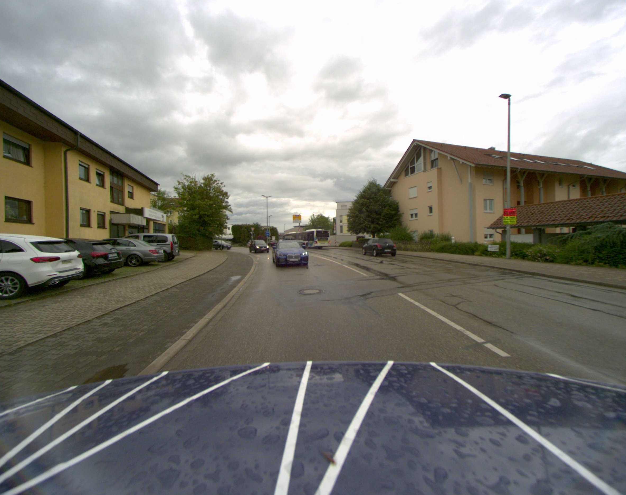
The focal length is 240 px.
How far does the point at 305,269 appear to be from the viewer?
12.9 meters

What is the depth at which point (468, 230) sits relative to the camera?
2422cm

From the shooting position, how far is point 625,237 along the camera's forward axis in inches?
378

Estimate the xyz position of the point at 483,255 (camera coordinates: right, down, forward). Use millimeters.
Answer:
(11272, 496, 16065)

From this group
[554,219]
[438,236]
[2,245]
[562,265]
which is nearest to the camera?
[2,245]

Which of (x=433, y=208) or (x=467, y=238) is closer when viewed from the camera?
(x=467, y=238)

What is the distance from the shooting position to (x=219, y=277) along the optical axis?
1074 centimetres

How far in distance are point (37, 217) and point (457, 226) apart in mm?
31979

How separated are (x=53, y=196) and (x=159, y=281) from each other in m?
9.23

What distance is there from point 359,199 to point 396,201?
541cm

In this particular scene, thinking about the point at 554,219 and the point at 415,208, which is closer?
the point at 554,219

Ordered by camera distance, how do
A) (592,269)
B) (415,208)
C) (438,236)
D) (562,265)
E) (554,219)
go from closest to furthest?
(592,269), (562,265), (554,219), (438,236), (415,208)

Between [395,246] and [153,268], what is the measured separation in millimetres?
15374

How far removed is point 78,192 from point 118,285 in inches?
379

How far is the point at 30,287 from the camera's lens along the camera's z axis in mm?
5769

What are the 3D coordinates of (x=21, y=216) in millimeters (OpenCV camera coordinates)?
(-14813, -1559, 11957)

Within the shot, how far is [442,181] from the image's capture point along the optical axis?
26703mm

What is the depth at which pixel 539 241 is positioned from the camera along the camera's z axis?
14.5 meters

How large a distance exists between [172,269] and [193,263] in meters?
3.17

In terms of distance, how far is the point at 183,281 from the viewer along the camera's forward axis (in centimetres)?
924

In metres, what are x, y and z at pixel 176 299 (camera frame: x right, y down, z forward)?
(-3.87, 1.45, 6.80)

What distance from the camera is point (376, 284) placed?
26.4 ft

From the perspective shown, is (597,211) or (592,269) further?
(597,211)
